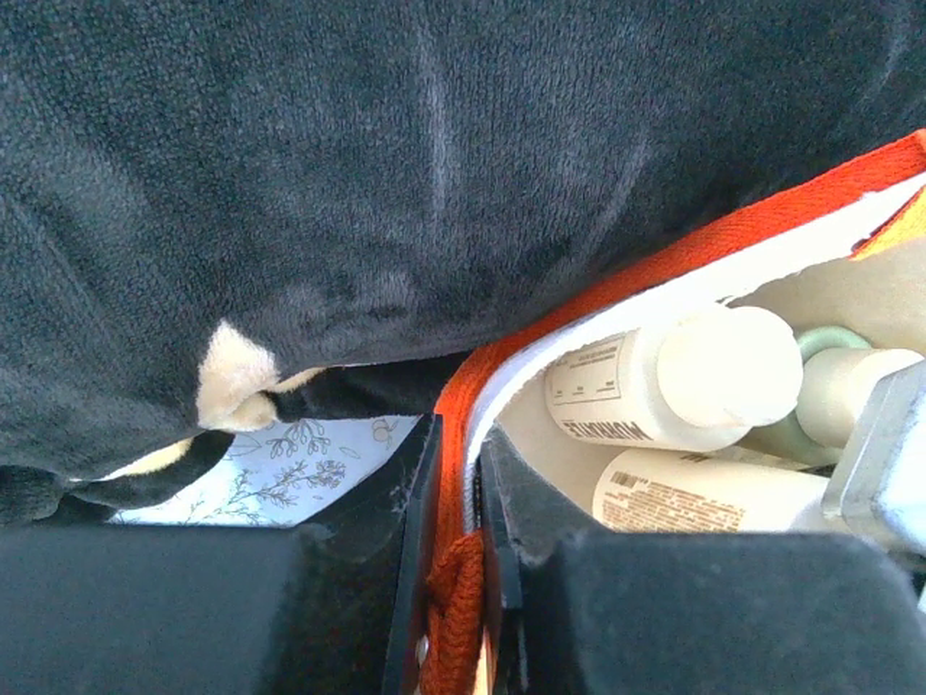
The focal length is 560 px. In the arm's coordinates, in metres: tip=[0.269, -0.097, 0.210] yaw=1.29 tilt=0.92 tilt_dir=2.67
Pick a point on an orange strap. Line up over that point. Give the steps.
Orange strap: pixel (455, 614)
Spot straight below the gripper: (396, 401)
Error right in the image: about -0.011 m (as if seen from straight overhead; perspective puts the point's pixel right of the landing spot)
Error up in the image: about -0.027 m
Image right, in the arm's axes = (cos(yaw), sin(yaw)) = (cos(1.29), sin(1.29)) = (0.277, 0.961)
Image up, in the arm's axes = (-sin(yaw), cos(yaw)) = (-0.961, 0.277)
Move = error right * image right + error up * image up = -0.011 * (0.277, 0.961) + (-0.027) * (-0.961, 0.277) = (0.023, -0.018) m
Target = tip + move = (0.269, -0.097) + (0.023, -0.018) = (0.292, -0.115) m
Distance to move = sqrt(0.023^2 + (-0.018)^2) = 0.029 m
Lined up before moving (within 0.02 m)? 0.029 >= 0.02, so no
